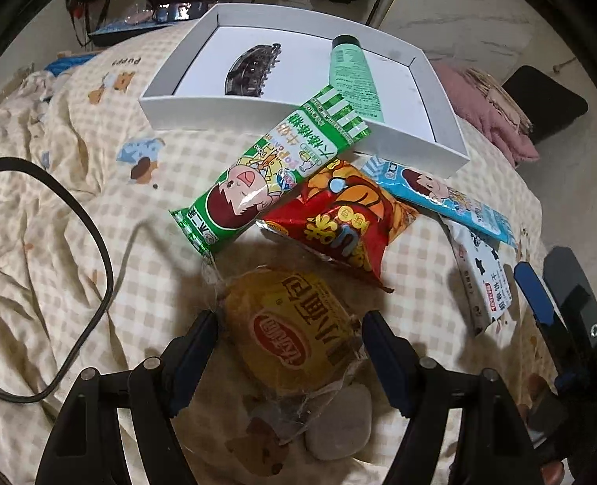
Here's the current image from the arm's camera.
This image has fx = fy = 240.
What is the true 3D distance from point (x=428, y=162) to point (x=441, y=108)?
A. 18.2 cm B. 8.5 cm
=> B
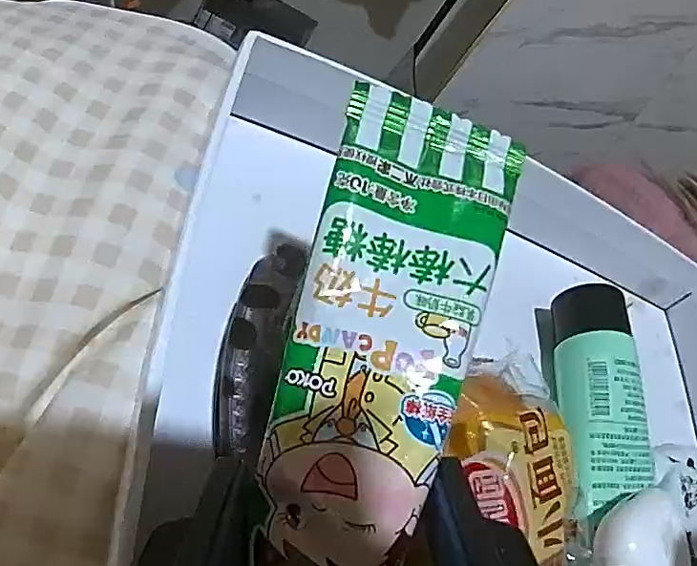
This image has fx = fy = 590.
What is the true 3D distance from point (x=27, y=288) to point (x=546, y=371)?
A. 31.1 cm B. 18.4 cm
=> B
